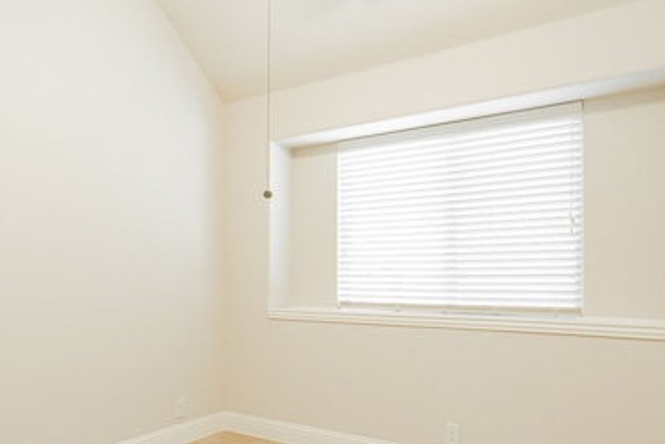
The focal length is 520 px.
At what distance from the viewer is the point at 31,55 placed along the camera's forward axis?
2.59 meters

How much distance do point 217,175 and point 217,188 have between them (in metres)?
0.09

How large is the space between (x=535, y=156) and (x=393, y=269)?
3.51 feet

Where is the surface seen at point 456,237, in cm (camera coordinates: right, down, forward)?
(74, 11, 335)

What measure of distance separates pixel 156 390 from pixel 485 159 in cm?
248

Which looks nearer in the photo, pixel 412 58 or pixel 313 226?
pixel 412 58

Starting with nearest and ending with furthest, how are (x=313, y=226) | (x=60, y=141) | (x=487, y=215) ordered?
(x=60, y=141) → (x=487, y=215) → (x=313, y=226)

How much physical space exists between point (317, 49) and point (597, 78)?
153 cm

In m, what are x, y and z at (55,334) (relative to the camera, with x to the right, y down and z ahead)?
(-1.47, 0.60, 2.57)

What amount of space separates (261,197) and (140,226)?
929mm

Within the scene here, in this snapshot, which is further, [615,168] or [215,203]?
[215,203]

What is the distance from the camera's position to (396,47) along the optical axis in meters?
3.24

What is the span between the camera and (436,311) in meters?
3.37

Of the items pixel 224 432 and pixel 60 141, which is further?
pixel 224 432

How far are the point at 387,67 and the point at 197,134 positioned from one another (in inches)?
53.2

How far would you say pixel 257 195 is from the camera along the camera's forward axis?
376 cm

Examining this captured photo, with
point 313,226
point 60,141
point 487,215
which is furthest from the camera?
point 313,226

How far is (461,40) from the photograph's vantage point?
3.11 meters

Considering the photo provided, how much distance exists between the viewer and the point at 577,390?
8.77ft

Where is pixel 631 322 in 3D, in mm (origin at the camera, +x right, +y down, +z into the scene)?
(1419, 499, 2696)

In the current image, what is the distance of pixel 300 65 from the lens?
3.52 m

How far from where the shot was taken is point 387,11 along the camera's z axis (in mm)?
3062

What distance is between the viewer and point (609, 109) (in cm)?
302
